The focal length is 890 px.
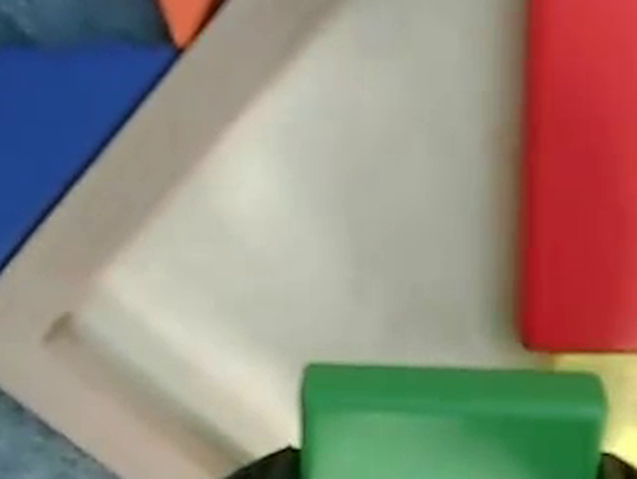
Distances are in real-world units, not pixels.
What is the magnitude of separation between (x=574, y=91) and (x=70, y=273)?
0.233 ft

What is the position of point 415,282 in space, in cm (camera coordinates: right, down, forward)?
(1.4, 0.6, 12.8)

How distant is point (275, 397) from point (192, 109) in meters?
0.045

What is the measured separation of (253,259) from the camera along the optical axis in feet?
0.423

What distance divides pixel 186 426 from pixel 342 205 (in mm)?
41

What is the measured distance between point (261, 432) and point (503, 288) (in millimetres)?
43

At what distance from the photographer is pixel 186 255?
129 millimetres

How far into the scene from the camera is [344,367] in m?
0.108

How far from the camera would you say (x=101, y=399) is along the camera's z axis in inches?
5.07

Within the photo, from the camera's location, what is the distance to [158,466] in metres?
0.132

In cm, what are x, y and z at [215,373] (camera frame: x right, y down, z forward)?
(-1.5, 2.0, 13.4)

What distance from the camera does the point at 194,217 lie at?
127mm

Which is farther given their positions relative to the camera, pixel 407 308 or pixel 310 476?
pixel 407 308

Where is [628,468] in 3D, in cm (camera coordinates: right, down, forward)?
(4.0, 3.0, 11.1)

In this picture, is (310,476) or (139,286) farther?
(139,286)

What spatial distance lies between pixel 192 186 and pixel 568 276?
5.3cm

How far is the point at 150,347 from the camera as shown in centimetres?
13.3

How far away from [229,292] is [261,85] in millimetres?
31

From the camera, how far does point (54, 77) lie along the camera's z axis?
0.385 ft

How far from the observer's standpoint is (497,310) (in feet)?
0.420
